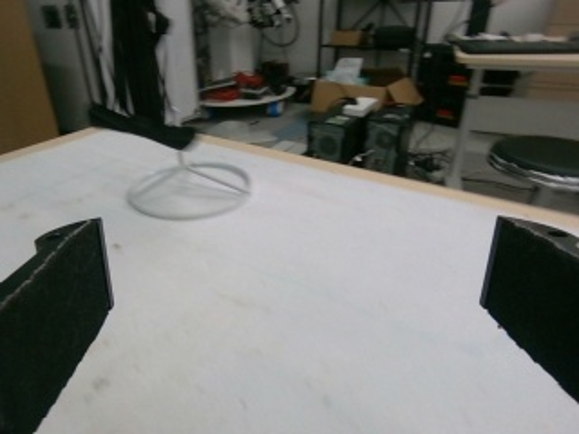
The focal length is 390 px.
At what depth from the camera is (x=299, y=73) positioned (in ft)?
11.569

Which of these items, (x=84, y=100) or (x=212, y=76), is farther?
(x=212, y=76)

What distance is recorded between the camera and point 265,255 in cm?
32.9

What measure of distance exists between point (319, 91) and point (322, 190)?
2.414 metres

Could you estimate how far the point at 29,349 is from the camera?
0.058 metres

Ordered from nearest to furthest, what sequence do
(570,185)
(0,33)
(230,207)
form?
(230,207)
(570,185)
(0,33)

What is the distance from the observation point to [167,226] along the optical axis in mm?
366

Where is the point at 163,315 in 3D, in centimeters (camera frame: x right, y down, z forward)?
(-8.7, 6.8, 26.4)

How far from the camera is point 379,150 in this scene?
5.930 feet

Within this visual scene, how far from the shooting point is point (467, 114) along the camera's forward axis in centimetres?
169.7

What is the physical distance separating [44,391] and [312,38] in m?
3.641

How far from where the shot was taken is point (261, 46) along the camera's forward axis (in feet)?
11.727

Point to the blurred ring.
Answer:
(189, 192)

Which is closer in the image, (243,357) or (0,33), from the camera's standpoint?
(243,357)

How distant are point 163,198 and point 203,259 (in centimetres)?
12.9

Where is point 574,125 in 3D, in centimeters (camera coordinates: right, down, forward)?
(112.3, -36.3, 166.1)

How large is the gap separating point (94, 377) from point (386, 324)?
184mm

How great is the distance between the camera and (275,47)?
3530 mm
